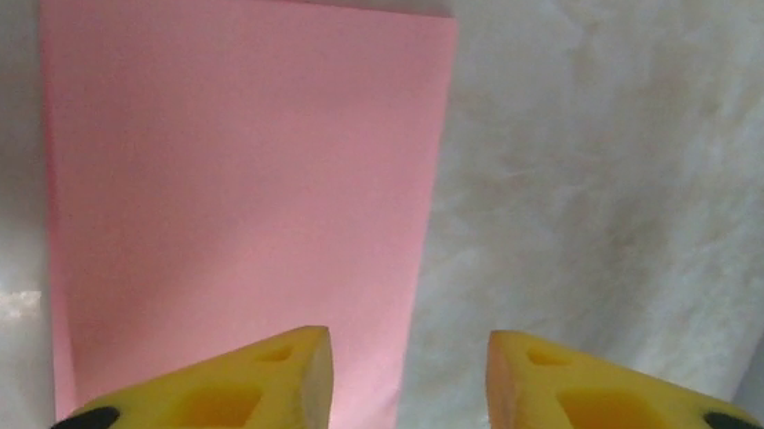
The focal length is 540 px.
[INFO] the pink paper at column 242, row 142 z-depth (inches): 4.7
[INFO] vertical fingertip jog to the pink paper at column 242, row 142 in wrist frame (inches; use signs: + is up): +0.9
[INFO] the pink paper at column 242, row 142 left/right of gripper: left
